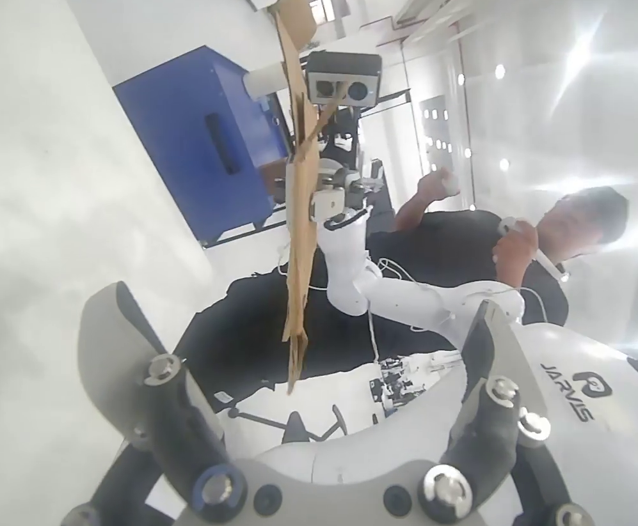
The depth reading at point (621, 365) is 30 centimeters.
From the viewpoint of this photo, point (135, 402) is 8 centimeters away.
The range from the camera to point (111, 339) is 9 centimeters.
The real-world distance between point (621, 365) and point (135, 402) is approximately 45 centimeters.
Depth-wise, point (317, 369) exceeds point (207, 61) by 18 centimeters.
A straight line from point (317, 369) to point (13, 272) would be 73 centimeters long.
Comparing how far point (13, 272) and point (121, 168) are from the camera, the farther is point (121, 168).
